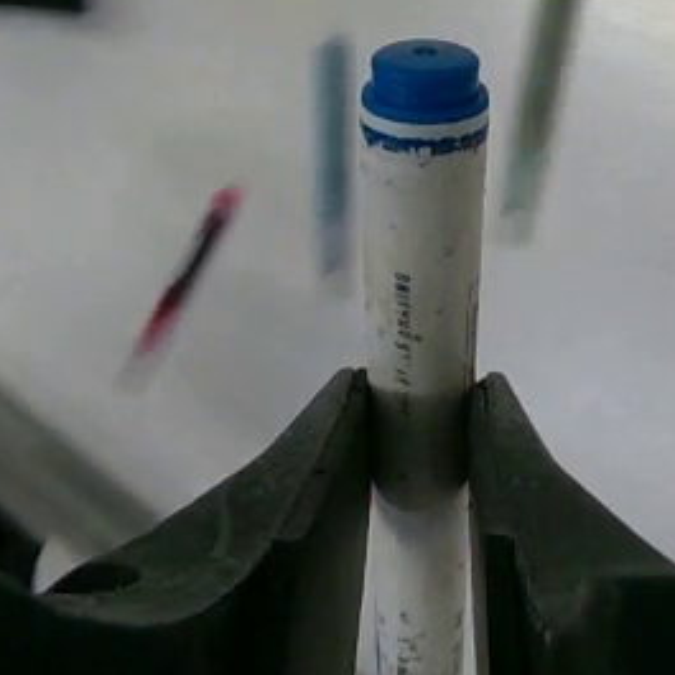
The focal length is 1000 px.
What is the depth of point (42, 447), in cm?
60.3
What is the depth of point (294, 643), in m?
0.072
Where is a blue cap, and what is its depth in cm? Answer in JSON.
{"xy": [424, 80], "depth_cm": 11.4}
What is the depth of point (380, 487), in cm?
14.4
